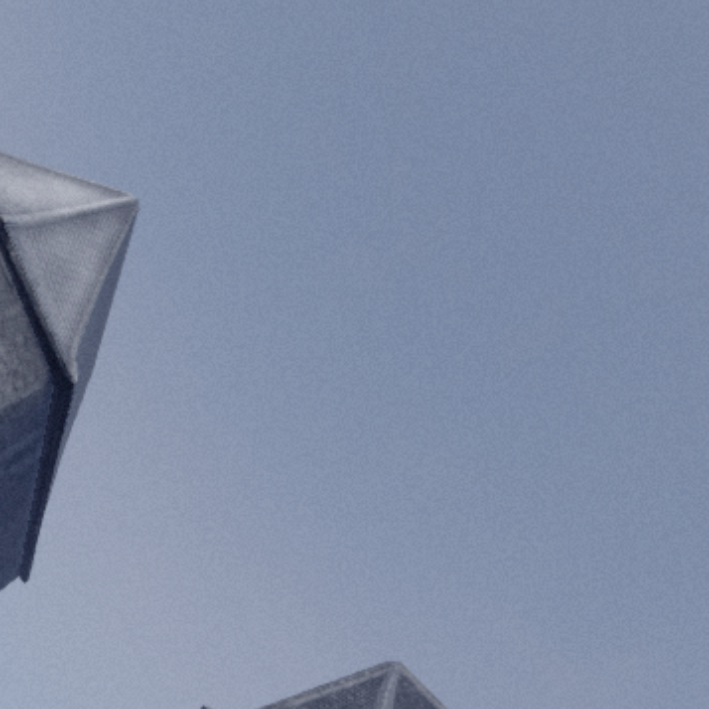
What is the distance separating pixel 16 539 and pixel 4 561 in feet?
3.29

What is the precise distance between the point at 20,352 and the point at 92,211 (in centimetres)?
380

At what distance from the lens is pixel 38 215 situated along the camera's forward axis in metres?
10.3

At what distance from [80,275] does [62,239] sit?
0.77m

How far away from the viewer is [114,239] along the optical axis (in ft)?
42.7

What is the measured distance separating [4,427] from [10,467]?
5.78ft

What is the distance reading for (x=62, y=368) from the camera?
10151mm

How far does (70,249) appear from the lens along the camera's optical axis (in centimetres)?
1119

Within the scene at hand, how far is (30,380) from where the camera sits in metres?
9.91

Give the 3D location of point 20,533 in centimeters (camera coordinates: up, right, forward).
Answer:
(-410, -783, 1478)

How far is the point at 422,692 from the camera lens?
16920 mm

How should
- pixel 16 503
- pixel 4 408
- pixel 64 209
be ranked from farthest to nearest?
pixel 16 503 > pixel 64 209 > pixel 4 408

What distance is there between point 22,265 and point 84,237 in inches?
106

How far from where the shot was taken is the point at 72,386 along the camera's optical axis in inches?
408

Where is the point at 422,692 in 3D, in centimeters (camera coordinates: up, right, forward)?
(-844, 164, 1692)

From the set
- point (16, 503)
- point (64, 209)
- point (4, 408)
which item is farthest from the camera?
point (16, 503)

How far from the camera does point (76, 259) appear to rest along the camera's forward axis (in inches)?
448

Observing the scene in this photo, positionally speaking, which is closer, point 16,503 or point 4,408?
point 4,408

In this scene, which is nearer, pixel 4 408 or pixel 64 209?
pixel 4 408

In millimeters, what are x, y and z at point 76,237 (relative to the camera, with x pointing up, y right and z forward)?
(2232, -5221, 11468)

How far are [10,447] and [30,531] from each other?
5.12m

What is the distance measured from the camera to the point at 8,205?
9799 mm
